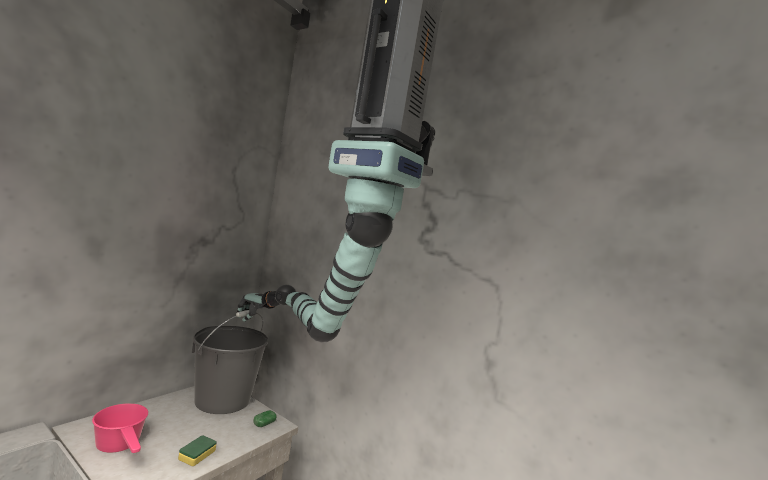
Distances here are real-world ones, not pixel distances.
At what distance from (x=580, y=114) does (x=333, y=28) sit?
1.086m

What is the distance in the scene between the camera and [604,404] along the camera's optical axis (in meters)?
0.994

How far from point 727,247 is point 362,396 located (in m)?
1.193

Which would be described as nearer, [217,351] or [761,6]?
[761,6]

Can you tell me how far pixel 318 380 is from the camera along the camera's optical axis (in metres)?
1.550

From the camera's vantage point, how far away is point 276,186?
1746 millimetres

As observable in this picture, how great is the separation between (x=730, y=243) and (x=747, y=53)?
444mm

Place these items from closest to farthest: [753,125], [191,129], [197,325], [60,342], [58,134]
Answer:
1. [753,125]
2. [58,134]
3. [60,342]
4. [191,129]
5. [197,325]

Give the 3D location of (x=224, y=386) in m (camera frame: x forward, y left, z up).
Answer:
(1.392, 0.595, -0.546)

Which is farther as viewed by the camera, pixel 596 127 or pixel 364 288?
pixel 364 288

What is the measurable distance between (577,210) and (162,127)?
4.542 feet

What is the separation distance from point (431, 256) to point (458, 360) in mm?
353

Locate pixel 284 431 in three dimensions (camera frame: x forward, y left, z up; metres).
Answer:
(1.376, 0.366, -0.705)

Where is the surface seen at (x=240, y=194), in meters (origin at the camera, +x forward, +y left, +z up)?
(1.613, 0.620, 0.197)

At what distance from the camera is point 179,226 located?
1.421 meters

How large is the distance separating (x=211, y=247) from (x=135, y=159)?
0.433 metres

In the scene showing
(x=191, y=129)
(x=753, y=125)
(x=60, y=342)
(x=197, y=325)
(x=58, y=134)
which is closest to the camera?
(x=753, y=125)

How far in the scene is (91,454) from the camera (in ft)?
3.633

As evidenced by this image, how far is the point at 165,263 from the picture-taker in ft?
4.599

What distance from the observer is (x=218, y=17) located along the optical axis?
140.7cm

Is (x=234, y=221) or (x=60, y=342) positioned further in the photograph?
(x=234, y=221)

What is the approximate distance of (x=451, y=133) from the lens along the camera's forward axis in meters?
1.271

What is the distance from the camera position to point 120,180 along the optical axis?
1236 mm
